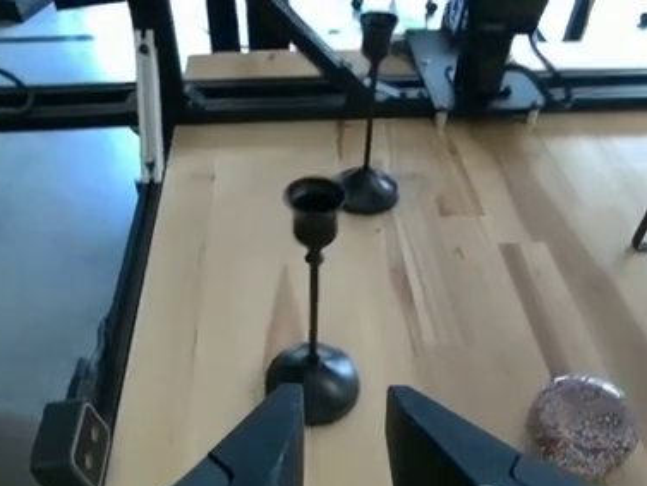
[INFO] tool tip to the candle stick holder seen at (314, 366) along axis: 25.3cm.
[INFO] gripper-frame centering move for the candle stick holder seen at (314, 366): 0.1cm to the left / 11.9cm down.
